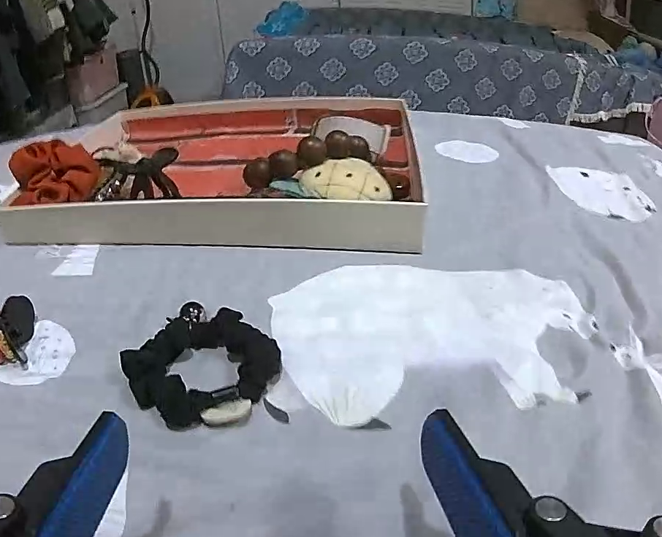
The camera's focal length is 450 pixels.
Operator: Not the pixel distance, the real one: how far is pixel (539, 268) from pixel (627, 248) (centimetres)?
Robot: Measured in 3D, the distance from pixel (539, 268) to pixel (627, 248) is 9.0 cm.
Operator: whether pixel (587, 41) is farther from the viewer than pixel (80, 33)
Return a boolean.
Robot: true
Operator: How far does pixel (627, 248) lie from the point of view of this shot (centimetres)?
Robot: Pixel (627, 248) is at a depth of 27.8 cm.
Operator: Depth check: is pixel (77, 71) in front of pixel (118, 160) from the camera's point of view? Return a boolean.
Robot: false
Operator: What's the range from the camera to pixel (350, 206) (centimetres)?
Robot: Seen from the camera, pixel (350, 206) lies at a depth of 26.2 cm.
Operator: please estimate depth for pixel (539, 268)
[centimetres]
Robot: The distance from the camera to pixel (539, 268) is 26.1 cm.
